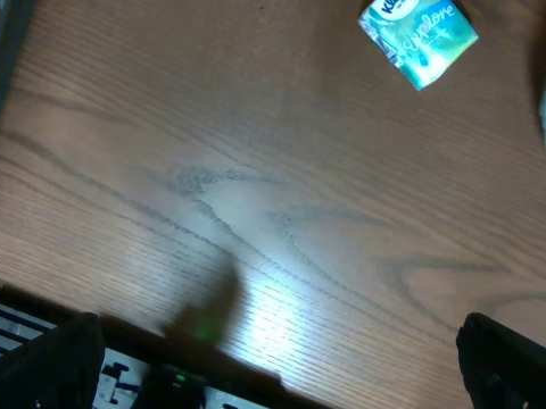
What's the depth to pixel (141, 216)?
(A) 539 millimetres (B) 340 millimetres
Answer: B
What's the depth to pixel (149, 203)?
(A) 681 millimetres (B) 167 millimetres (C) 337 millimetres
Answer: C
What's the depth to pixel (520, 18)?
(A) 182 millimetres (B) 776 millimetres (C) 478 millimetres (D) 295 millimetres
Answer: D
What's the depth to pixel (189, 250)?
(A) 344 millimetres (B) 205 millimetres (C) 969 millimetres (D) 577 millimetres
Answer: A
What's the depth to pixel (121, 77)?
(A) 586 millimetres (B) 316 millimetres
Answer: B
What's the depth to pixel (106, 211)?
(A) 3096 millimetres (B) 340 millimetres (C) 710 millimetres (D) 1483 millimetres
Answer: B
